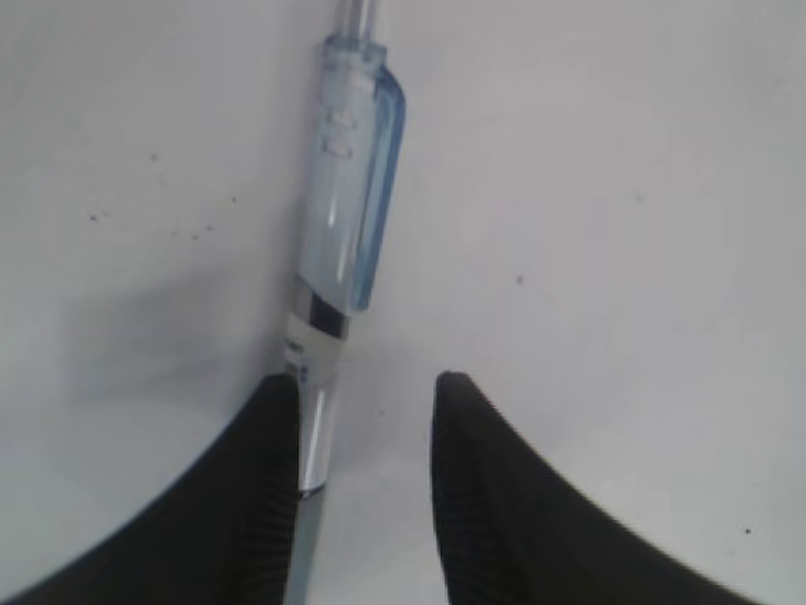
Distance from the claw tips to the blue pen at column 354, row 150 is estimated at 1.9 inches.
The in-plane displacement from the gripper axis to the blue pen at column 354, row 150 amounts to 0.1 inches to the left and 1.8 inches up.
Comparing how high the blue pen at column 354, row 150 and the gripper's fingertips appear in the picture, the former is higher.
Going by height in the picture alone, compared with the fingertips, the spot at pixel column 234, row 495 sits lower.
